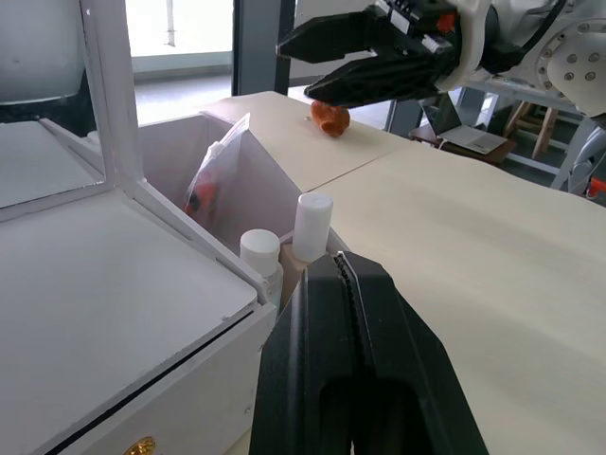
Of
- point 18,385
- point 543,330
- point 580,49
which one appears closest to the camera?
point 18,385

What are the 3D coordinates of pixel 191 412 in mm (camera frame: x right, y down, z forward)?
(-46, 77, 152)

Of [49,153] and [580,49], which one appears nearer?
[49,153]

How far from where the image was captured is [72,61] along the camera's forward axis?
17.2cm

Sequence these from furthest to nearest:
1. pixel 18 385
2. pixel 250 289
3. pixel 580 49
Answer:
pixel 580 49 → pixel 250 289 → pixel 18 385

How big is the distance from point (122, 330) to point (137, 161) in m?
0.104

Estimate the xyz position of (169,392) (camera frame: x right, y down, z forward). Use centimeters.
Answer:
(-4.9, 6.1, 13.5)

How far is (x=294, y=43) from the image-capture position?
25.1 cm

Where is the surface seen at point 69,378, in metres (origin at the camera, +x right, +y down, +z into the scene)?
(-0.079, 0.052, 0.124)

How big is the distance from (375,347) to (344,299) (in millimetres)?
13

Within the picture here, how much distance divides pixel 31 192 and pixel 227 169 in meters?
0.151

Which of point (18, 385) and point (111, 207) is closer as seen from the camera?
point (18, 385)

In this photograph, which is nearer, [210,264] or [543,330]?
[210,264]

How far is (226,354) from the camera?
6.19 inches

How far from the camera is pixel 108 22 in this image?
0.165 meters

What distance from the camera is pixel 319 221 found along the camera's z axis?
25.0cm

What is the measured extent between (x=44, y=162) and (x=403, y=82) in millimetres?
206

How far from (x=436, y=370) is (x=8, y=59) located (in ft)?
0.652

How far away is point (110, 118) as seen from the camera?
7.53 inches

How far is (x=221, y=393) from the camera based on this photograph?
0.543 ft

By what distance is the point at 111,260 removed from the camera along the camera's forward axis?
0.573 ft

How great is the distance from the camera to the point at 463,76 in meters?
0.246

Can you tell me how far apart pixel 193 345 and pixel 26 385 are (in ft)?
0.178
